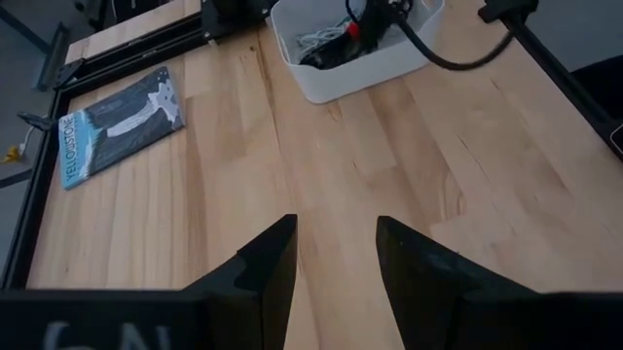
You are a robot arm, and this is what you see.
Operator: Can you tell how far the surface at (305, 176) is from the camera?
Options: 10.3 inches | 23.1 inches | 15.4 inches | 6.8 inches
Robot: 15.4 inches
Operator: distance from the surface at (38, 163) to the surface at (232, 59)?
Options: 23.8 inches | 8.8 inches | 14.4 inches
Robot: 14.4 inches
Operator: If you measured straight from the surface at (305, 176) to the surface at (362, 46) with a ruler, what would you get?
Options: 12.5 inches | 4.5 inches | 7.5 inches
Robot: 7.5 inches
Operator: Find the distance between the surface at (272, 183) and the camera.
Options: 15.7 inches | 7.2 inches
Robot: 15.7 inches
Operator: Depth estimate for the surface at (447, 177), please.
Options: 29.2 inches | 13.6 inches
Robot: 13.6 inches
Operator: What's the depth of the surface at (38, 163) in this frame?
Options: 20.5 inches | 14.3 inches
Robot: 20.5 inches
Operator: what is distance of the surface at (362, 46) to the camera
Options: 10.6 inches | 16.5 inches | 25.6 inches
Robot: 16.5 inches
